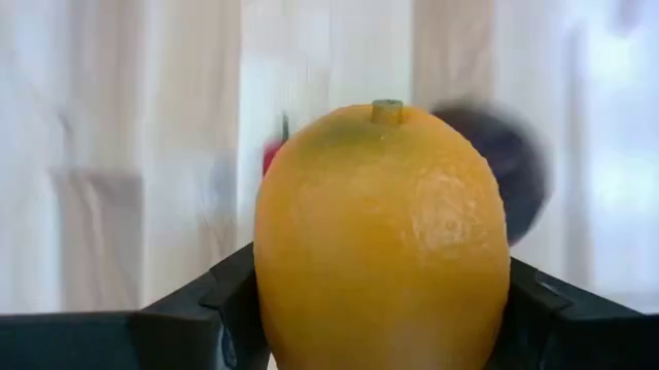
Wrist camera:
**Question:** What's the distance from my viewpoint to the yellow-orange lemon-like fruit, in cm? Number only.
**Answer:** 5.4

